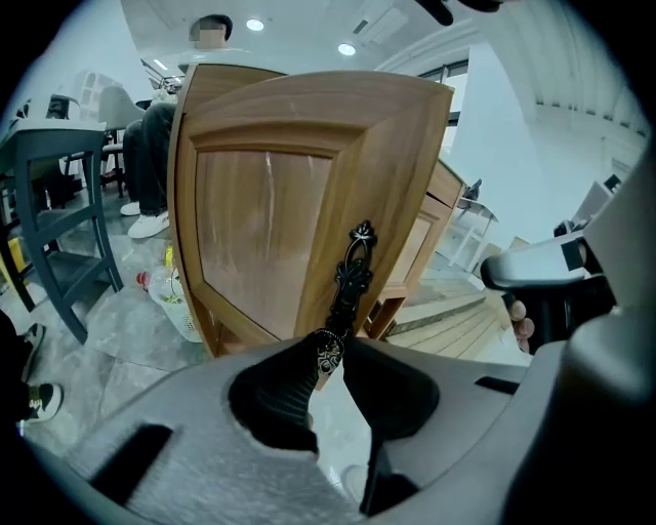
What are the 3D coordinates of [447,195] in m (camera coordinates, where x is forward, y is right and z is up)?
(0.300, 0.287, 0.155)

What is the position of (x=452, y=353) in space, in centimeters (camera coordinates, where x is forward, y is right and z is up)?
(63.5, 68.7, -51.3)

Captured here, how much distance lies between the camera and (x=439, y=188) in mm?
283

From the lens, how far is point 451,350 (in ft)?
2.141

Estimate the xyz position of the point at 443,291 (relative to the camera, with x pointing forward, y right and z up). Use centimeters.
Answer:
(104.9, 92.0, -25.3)

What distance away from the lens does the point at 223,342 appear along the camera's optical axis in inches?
15.30

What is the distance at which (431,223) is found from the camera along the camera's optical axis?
0.334m

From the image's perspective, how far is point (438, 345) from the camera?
671 mm

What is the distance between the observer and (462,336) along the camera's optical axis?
763mm

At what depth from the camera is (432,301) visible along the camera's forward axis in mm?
862

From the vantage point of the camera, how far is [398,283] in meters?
0.405

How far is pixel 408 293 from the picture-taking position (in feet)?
1.426
